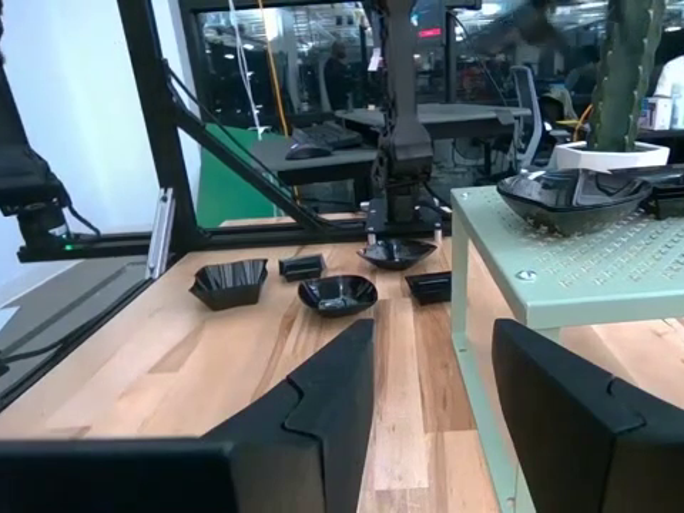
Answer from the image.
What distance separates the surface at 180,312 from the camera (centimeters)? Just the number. 57.7
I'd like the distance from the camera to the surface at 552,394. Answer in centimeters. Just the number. 7.1
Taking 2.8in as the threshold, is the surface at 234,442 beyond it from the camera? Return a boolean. false
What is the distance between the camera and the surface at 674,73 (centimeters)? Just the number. 245.3
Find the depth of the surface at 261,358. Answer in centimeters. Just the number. 45.6
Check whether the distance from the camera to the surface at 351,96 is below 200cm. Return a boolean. false
